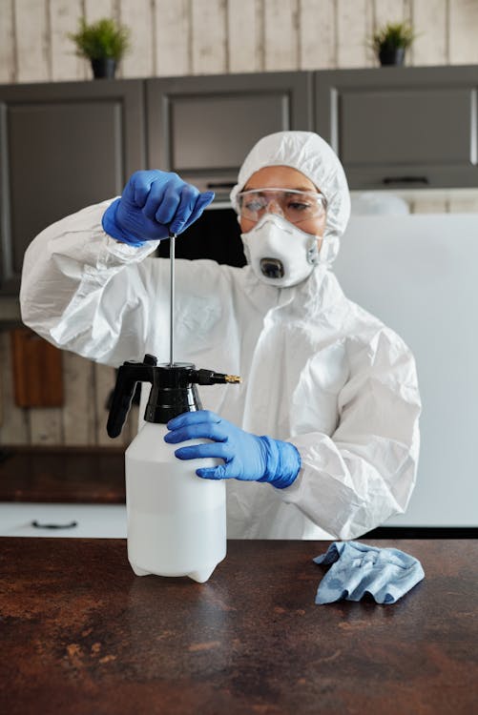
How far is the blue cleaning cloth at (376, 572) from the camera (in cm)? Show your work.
Edge pixels: (314, 563), (420, 563)
True size ≈ 13.4 cm
Size in pixels = 420 - 314 = 106 px
Focal length ≈ 680 px
Distance from the camera = focal length * true size / size in pixels = 680 * 13.4 / 106 = 86.0 cm
